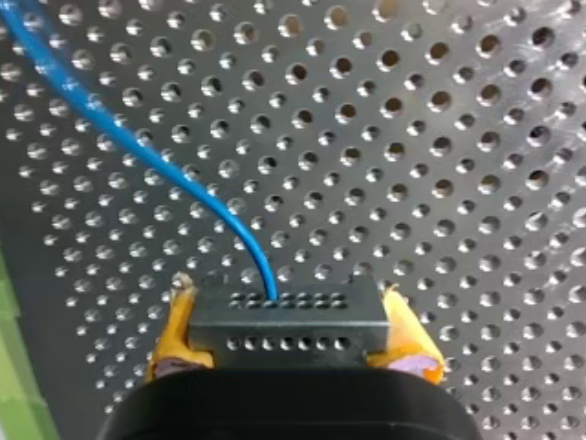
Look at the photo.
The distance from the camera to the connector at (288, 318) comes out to 11.2 cm.
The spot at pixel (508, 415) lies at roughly 30.3 cm from the camera.
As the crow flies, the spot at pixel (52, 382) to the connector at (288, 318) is 29.5 cm.
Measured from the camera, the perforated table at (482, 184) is 25.9 cm away.
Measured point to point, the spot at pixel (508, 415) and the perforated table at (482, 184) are 13.4 cm apart.
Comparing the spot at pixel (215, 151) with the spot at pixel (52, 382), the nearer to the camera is the spot at pixel (215, 151).
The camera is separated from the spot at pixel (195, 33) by 24.8 cm.
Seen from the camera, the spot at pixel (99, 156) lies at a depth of 27.9 cm.
